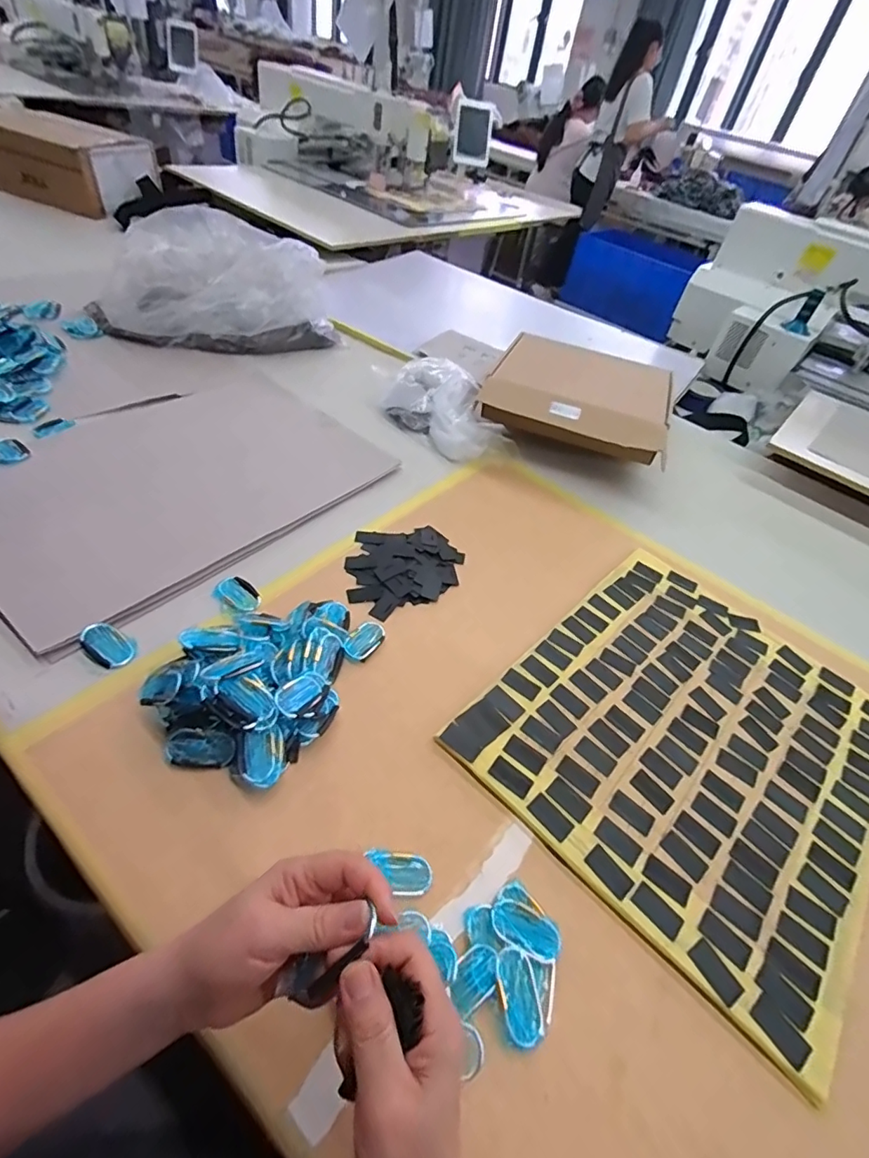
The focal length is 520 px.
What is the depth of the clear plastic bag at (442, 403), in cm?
94.0
